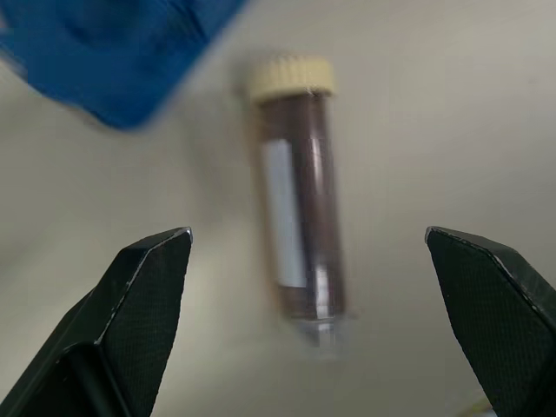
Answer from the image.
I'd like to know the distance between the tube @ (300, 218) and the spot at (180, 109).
0.072 m
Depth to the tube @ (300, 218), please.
0.142 m
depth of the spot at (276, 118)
0.139 m
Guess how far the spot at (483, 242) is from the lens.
0.080 m
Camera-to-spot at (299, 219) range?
0.142 m
